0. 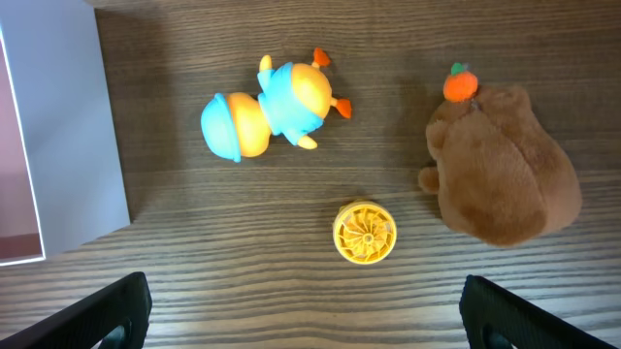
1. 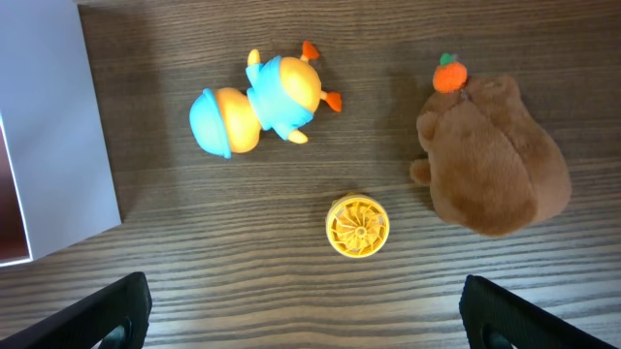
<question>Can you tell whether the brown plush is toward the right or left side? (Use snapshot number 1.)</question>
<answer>right</answer>
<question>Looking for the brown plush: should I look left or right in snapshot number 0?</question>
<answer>right</answer>
